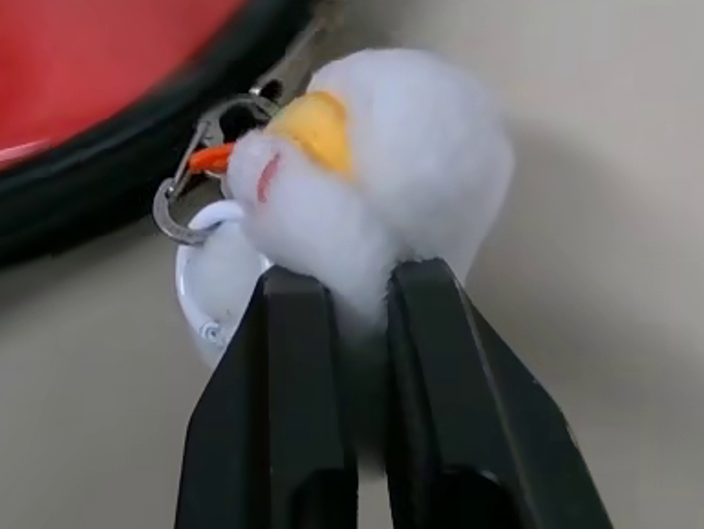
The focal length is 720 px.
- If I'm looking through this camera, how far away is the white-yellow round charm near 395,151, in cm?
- roughly 8.7 cm
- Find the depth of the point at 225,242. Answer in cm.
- roughly 9.8 cm
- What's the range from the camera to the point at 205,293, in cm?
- roughly 9.9 cm
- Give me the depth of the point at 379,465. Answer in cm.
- roughly 8.3 cm
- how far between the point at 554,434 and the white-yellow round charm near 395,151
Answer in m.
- roughly 0.037 m
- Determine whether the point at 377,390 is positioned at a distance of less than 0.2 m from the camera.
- yes
